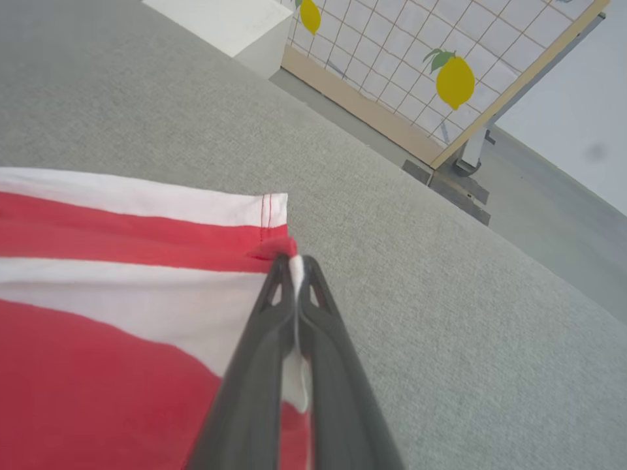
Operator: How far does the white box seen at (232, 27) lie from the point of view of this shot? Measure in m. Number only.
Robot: 0.622
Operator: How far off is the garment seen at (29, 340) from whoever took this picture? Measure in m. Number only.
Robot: 0.139
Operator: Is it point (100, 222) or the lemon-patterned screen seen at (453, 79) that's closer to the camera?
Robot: point (100, 222)
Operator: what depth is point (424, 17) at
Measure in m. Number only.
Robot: 0.588
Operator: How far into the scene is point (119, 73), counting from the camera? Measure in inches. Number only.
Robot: 9.3
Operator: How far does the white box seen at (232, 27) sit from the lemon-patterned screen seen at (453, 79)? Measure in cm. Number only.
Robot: 44.3
